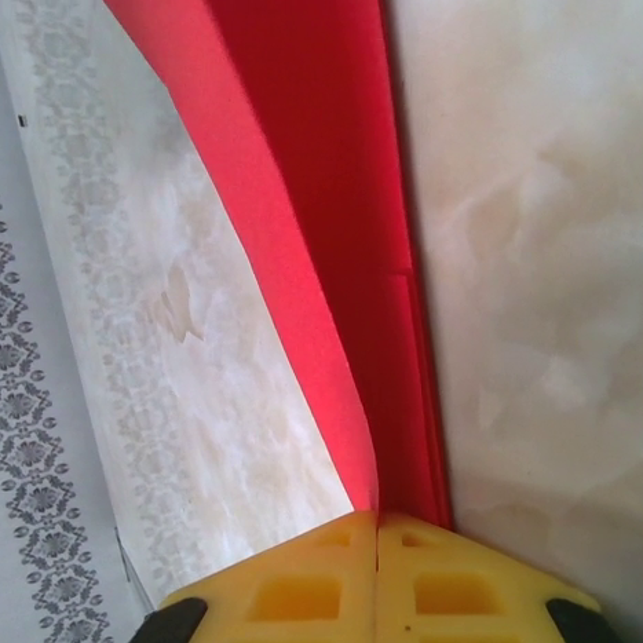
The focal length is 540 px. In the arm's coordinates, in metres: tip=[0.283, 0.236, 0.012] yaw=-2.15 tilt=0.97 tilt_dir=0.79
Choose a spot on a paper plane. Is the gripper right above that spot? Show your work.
Paper plane: at (336, 205)
Where the gripper would land: (404, 528)
Offset right in the image ≈ -0.003 m
Offset up in the image ≈ 0.057 m
Image right, in the arm's axes = (cos(yaw), sin(yaw)) = (cos(-2.15), sin(-2.15)) = (-0.547, -0.837)
Image up, in the arm's axes = (-sin(yaw), cos(yaw)) = (0.837, -0.547)
Move = offset right × image right + offset up × image up = -0.003 × (-0.547, -0.837) + 0.057 × (0.837, -0.547) = (0.049, -0.029) m
New position = tip + move = (0.283, 0.236) + (0.049, -0.029) = (0.332, 0.207) m
Distance to move = √(0.049² + (-0.029)²) = 0.057 m
Lined up (within 0.02 m)? 0.057 ≥ 0.02, so no
